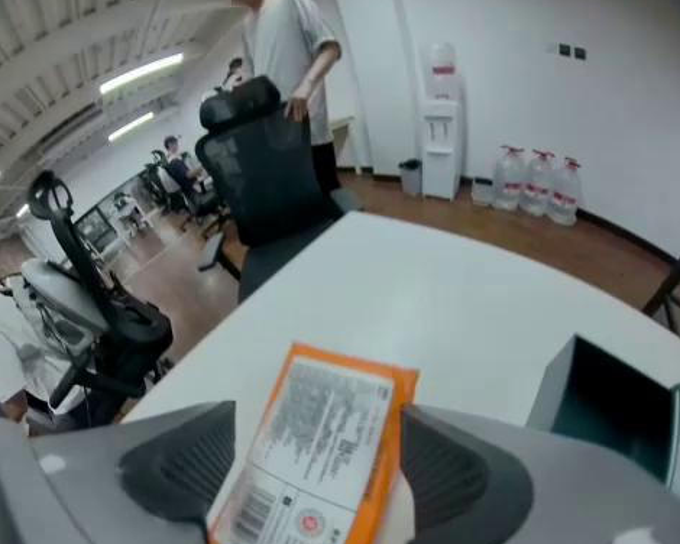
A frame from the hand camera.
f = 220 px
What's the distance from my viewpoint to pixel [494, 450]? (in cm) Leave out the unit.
3.5
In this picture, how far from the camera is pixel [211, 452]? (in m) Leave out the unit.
0.060
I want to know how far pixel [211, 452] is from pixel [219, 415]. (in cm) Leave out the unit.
1.6
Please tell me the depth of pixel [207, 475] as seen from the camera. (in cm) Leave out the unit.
5.3
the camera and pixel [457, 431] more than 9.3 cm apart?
No.
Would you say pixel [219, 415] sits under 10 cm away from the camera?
Yes.
